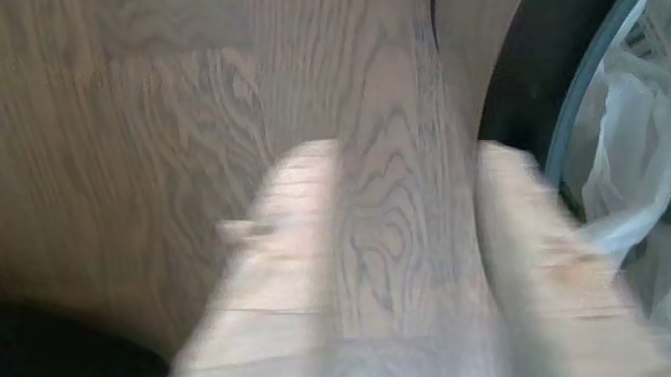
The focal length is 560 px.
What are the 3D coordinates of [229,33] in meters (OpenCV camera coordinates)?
(-0.091, -0.133, 0.487)

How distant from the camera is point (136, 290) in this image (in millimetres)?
616

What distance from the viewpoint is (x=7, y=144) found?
0.563 metres

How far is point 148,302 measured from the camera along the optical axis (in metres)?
0.621

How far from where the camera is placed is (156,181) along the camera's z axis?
55.7 cm

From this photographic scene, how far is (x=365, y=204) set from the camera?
53.7 cm

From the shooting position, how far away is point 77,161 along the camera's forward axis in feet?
1.835

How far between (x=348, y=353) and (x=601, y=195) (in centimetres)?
46.5

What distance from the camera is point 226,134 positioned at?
20.73 inches

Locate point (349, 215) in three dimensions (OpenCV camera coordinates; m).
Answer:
(0.015, 0.027, 0.546)

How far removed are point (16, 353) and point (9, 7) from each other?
30.3cm

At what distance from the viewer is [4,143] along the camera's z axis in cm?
56.2

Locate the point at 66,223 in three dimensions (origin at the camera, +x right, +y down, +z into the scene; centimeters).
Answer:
(-27.8, 3.7, 59.2)

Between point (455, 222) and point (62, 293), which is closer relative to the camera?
point (455, 222)

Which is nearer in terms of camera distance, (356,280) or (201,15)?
(201,15)

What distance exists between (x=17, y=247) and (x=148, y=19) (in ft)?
0.986

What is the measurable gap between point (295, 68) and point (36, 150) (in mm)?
275

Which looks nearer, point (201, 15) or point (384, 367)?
point (201, 15)

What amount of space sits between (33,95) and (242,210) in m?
0.222

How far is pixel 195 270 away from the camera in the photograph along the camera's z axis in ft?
1.950
